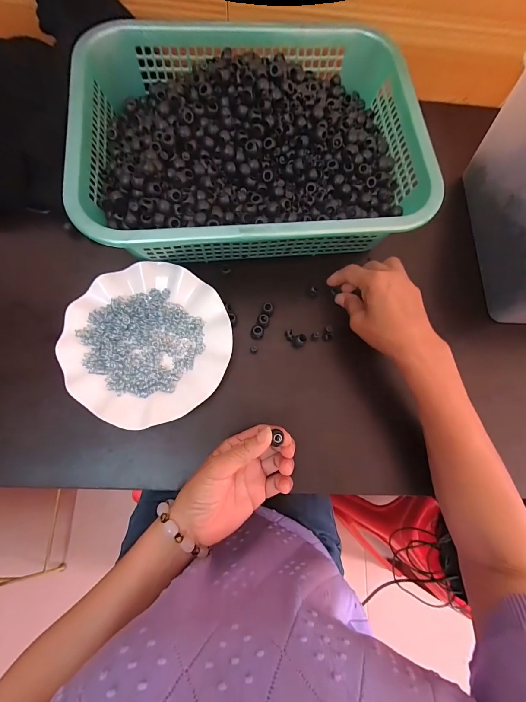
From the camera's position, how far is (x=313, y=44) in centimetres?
38.7

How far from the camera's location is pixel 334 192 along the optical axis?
361 millimetres

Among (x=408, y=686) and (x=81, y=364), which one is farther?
(x=81, y=364)

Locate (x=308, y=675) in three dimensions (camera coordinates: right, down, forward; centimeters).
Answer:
(2.6, 18.3, 17.0)

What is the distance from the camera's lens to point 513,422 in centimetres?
37.3

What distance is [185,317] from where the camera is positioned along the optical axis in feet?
1.19

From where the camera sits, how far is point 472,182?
1.383 feet

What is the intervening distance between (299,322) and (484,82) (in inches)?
19.02

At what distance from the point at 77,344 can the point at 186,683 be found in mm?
301

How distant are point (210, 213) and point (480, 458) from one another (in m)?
0.35

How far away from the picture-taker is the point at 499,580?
257 millimetres

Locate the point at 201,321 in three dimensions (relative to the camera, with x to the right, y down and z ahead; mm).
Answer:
(-75, -36, 363)

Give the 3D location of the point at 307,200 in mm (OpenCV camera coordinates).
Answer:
(50, -168, 336)

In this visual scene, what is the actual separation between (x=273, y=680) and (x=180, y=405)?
225 millimetres

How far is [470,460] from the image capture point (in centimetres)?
28.2

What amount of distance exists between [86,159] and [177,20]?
255 mm

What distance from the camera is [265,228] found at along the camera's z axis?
0.982 feet

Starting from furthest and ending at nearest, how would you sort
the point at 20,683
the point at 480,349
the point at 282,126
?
the point at 480,349
the point at 282,126
the point at 20,683

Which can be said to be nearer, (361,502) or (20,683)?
(20,683)

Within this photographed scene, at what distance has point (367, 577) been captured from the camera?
0.93 meters

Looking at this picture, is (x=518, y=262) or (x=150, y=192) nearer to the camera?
(x=150, y=192)

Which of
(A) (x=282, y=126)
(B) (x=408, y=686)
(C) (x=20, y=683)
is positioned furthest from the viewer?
(A) (x=282, y=126)

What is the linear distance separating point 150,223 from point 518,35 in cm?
56.9
